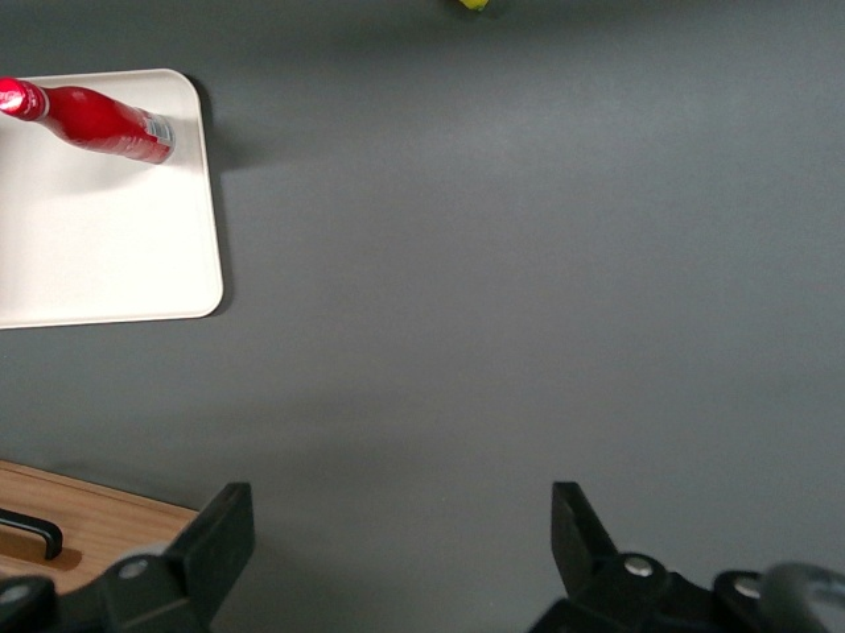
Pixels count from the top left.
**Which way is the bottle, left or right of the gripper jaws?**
Confirmed: left.

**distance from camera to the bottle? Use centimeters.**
43.1 cm from the camera.

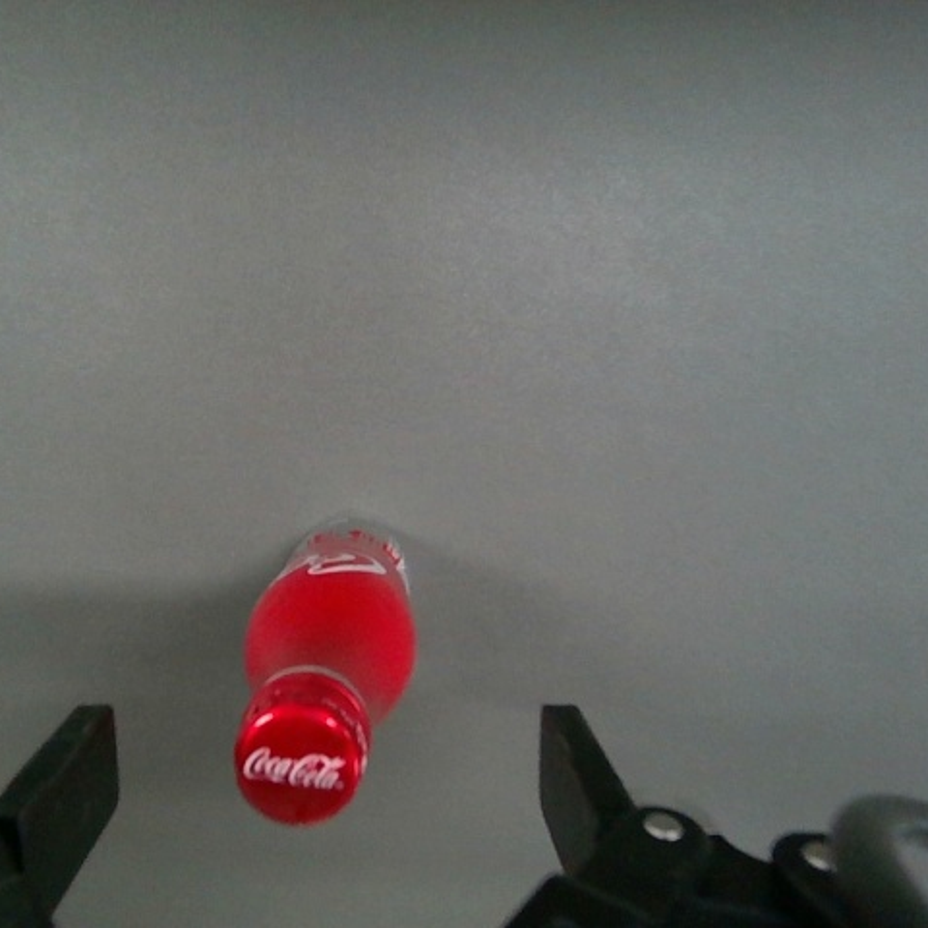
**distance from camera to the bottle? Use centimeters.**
19.4 cm from the camera.

